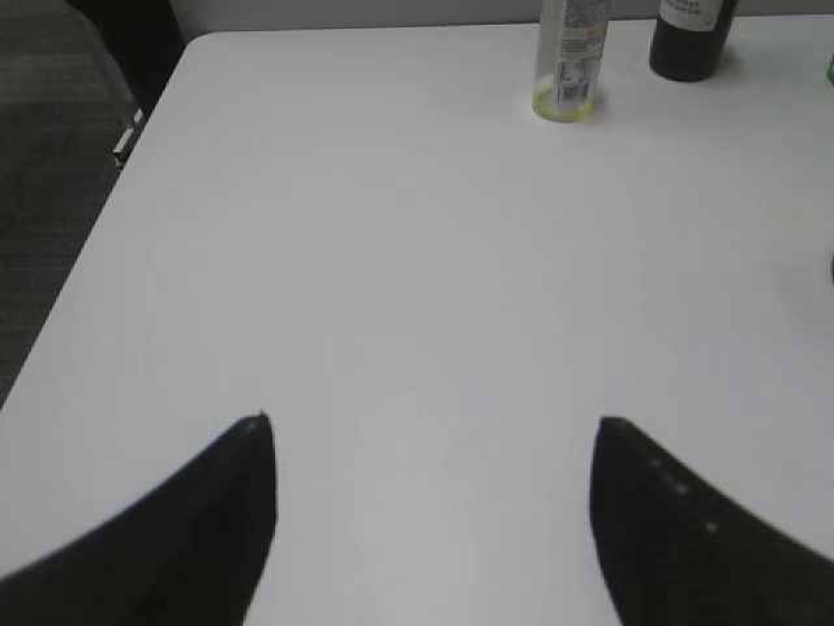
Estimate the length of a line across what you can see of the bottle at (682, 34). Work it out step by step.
Real span ≈ 5.9 cm
Opposite edges: (656, 29), (723, 44)
Apparent span = √((723 − 656)² + (44 − 29)²) = 69 px
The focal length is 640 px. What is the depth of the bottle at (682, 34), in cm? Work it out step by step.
Distance = focal length × real span ÷ apparent span = 640 × 5.9 ÷ 69 = 54.7 cm
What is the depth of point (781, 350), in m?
0.402
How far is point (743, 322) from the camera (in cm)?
41.7
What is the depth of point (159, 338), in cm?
44.9
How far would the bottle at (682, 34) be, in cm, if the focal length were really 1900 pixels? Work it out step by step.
Distance = focal length × real span ÷ apparent span = 1900 × 5.9 ÷ 69 = 162.5 cm
